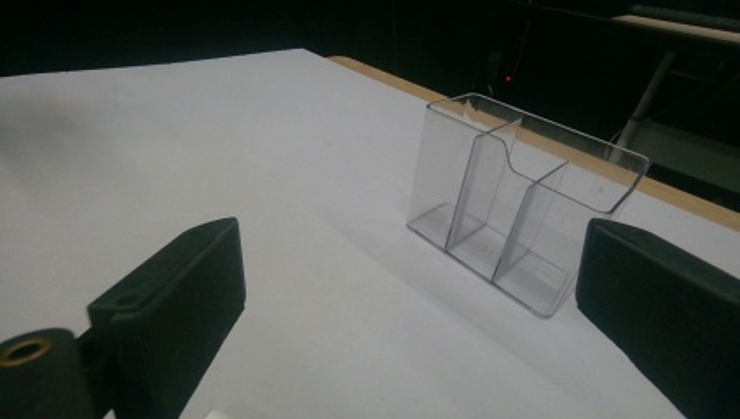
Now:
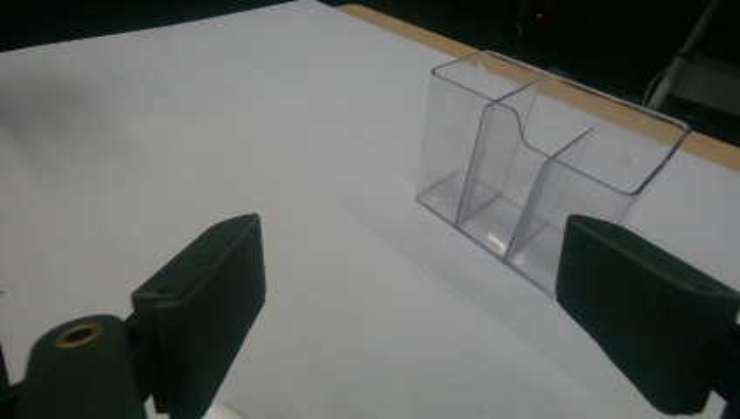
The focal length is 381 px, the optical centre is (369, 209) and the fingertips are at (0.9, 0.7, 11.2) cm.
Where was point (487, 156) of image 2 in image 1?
[476, 183]
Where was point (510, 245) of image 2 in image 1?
[497, 268]
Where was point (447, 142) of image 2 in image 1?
[439, 171]
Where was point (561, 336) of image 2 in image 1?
[548, 352]
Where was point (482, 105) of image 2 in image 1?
[473, 136]
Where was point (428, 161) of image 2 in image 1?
[419, 190]
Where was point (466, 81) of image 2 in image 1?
[458, 115]
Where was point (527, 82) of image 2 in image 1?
[512, 119]
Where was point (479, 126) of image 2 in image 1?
[470, 154]
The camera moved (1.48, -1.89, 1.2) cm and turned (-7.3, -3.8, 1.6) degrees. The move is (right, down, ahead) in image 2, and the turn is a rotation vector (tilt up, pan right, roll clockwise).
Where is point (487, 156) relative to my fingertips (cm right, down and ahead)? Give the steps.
Match in image 1: (476, 183)
Lens distortion: small
With the camera's turn undone = (476, 183) rotated by (7.3, 3.8, -1.6) degrees = (505, 129)
Shift in y = 129 - 156 = -27 px
Pixels from centre = 129 - 209 = -80 px
Depth = (focal length * move down - pixels from centre * move ahead) / shift = (381 * (-1.89) - (-80) * 1.2) / (-27) = (-720.09 - (-96)) / (-27) = -624.09 / (-27) = 23.1 cm
Right of the camera = (x - centre x) * depth / focal length = (487 - 369) * 23.1 / 381 = 7.2 cm
Down from the camera = (y - centre y) * depth / focal length = (156 - 209) * 23.1 / 381 = -3.2 cm
From the fingertips = (right, down, depth) - fingertips = (7.2, -3.2, 23.1) - (0.9, 0.7, 11.2) = (6.3, -3.9, 11.9) cm
Between the fingers? no
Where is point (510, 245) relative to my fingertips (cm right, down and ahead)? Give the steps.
Match in image 1: (497, 268)
Lens distortion: small
With the camera's turn undone = (497, 268) rotated by (7.3, 3.8, -1.6) degrees = (525, 216)
Shift in y = 216 - 245 = -29 px
Pixels from centre = 216 - 209 = 7 px
Depth = (focal length * move down - pixels from centre * move ahead) / shift = (381 * (-1.89) - 7 * 1.2) / (-29) = (-720.09 - 8.4) / (-29) = -728.49 / (-29) = 25.1 cm
Right of the camera = (x - centre x) * depth / focal length = (510 - 369) * 25.1 / 381 = 9.3 cm
Down from the camera = (y - centre y) * depth / focal length = (245 - 209) * 25.1 / 381 = 2.4 cm
From the fingertips = (right, down, depth) - fingertips = (9.3, 2.4, 25.1) - (0.9, 0.7, 11.2) = (8.4, 1.7, 13.9) cm
Between the fingers? no
